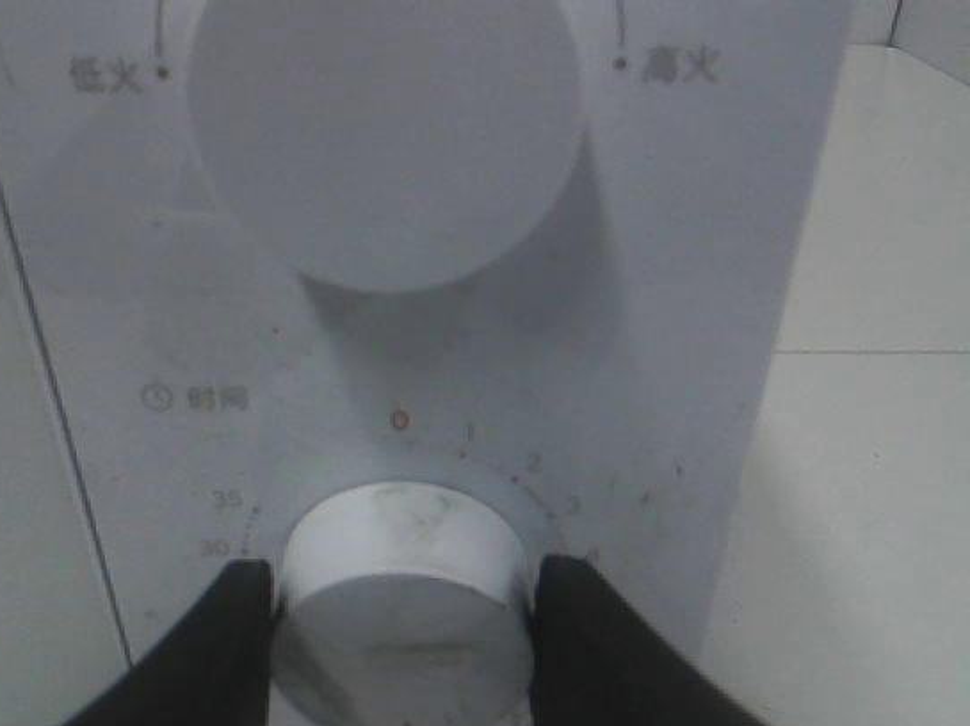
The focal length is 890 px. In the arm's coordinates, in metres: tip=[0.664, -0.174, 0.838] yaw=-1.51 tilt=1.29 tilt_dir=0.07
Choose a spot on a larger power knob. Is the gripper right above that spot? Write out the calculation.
Larger power knob: pixel (387, 134)
Going straight down, the gripper lands at: (401, 622)
Offset right in the image: about -0.002 m
Offset up in the image: about 0.004 m
Image right, in the arm's axes = (cos(yaw), sin(yaw)) = (cos(-1.51), sin(-1.51)) = (0.061, -0.998)
Image up, in the arm's axes = (-sin(yaw), cos(yaw)) = (0.998, 0.061)
Move = offset right * image right + offset up * image up = -0.002 * (0.061, -0.998) + 0.004 * (0.998, 0.061) = (0.004, 0.002) m
Goal = tip + move = (0.664, -0.174) + (0.004, 0.002) = (0.668, -0.172) m
Length of the move = sqrt(0.004^2 + 0.002^2) = 0.004 m
Lined up (within 0.02 m)? 0.004 < 0.02, so yes
